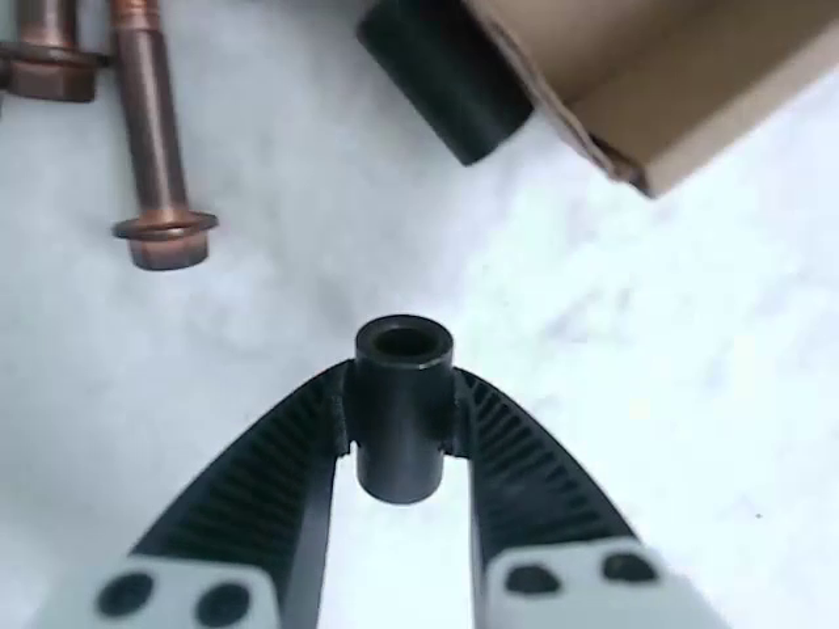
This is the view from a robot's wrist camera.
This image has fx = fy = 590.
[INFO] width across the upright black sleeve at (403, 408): 2.3 centimetres
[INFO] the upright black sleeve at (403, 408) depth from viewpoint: 11.9 centimetres
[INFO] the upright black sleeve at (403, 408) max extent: 4.2 centimetres
